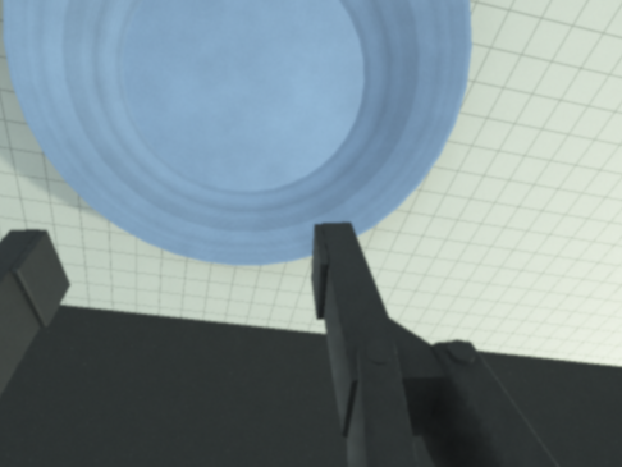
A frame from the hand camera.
distance from the plate at pixel (x=238, y=65) to the spot at pixel (x=421, y=142) is roughly 0.117 m
From the viewpoint of this photo, the plate at pixel (x=238, y=65) is 0.218 m away.
As far as I can tell, the spot at pixel (x=565, y=399) is 2.330 m from the camera.
The spot at pixel (x=339, y=163) has a depth from the camera of 0.262 m.
The straight-line distance between the spot at pixel (x=565, y=399) and the spot at pixel (x=229, y=218) is 2.650 m.
The distance between the camera and the spot at pixel (x=229, y=218) comes out to 0.276 m.
In the real scene, the spot at pixel (x=405, y=213) and the spot at pixel (x=339, y=163) are separated by 0.071 m, point to point.
The estimated depth of the spot at pixel (x=421, y=142) from the camera is 0.244 m.
